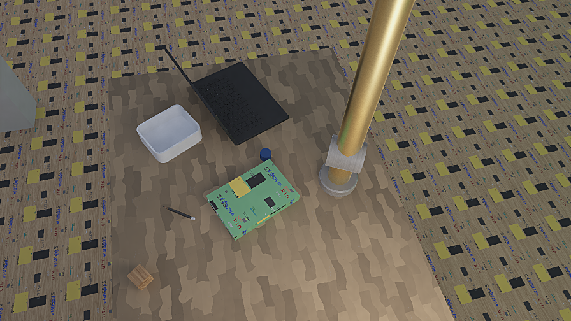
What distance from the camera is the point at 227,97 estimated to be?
136.1 centimetres

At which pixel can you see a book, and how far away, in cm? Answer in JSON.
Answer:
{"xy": [252, 199], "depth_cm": 113.7}

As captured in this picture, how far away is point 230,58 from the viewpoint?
2.65 metres

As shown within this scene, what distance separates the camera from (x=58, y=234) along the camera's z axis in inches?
76.16

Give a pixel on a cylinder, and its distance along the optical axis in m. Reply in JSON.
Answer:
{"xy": [265, 154], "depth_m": 1.227}

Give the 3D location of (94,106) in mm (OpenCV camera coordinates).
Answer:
(-1182, -337, 2373)

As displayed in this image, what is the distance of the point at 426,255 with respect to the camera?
1.97m

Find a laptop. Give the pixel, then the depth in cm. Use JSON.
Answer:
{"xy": [238, 102], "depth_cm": 135.1}

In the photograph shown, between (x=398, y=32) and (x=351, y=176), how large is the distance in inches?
20.90

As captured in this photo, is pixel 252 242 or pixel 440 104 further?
pixel 440 104

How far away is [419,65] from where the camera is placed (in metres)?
2.71

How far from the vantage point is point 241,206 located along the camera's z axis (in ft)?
3.69

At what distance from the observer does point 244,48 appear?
2.71m

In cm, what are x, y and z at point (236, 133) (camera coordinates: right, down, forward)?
(-16.5, -9.0, 128.0)

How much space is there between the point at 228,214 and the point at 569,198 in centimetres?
209.5

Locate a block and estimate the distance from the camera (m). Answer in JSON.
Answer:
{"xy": [140, 277], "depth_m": 0.989}

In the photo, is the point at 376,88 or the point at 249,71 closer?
the point at 376,88

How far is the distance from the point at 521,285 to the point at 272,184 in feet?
5.03

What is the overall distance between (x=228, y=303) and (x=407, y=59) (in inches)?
89.91

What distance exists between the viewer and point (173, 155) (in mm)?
1221

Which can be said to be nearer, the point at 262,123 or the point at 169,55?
the point at 169,55
